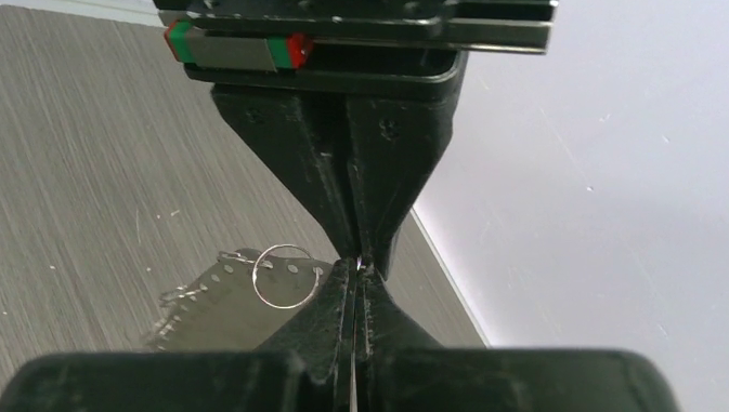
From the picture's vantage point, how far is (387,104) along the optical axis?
0.096 m

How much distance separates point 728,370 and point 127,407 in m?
0.701

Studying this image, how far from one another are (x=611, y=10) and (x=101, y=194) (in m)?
0.596

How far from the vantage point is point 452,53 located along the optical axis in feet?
0.299

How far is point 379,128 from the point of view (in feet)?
0.331

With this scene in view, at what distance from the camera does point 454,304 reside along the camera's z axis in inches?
27.09

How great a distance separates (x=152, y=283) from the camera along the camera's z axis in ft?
1.329

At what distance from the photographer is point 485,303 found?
2.337 feet

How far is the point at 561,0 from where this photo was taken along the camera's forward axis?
0.595 meters

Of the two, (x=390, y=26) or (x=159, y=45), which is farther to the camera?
(x=159, y=45)

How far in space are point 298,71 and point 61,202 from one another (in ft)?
1.246

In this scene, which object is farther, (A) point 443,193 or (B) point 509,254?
(A) point 443,193

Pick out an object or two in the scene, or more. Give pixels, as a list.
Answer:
- keyring (287, 276)

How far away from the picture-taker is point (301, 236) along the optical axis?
1.815 ft

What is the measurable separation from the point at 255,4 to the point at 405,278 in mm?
576

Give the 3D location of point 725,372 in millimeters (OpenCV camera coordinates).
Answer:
(428, 198, 544)

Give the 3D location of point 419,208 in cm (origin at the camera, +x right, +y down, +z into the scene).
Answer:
(8.9, 0.4, 75.7)

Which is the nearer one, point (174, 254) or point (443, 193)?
point (174, 254)
